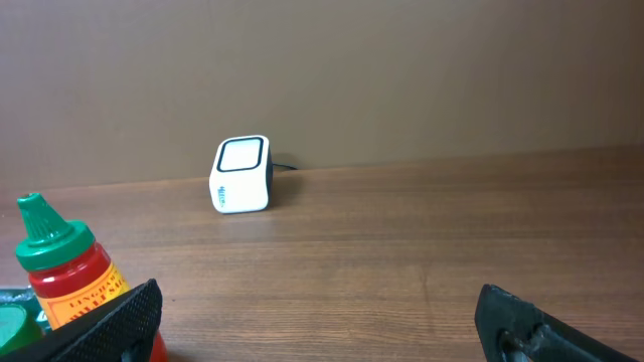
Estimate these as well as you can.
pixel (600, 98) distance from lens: 54 cm.
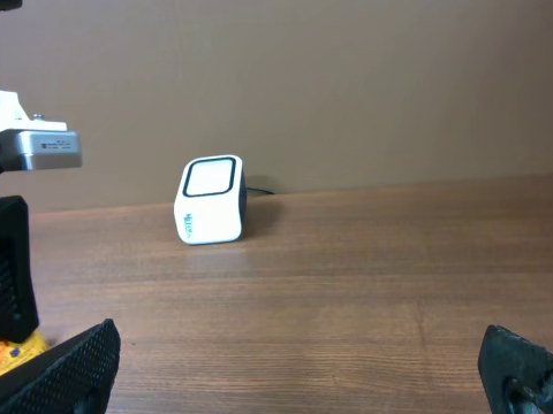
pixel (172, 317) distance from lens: 40 cm.
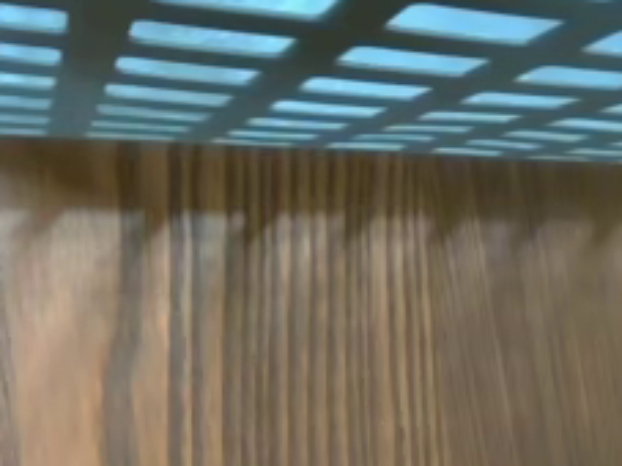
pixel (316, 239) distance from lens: 33 cm.
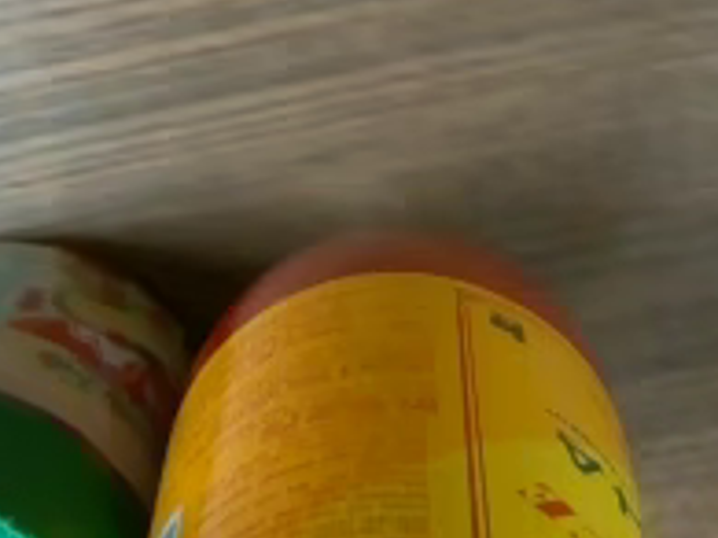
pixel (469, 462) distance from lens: 10 cm.
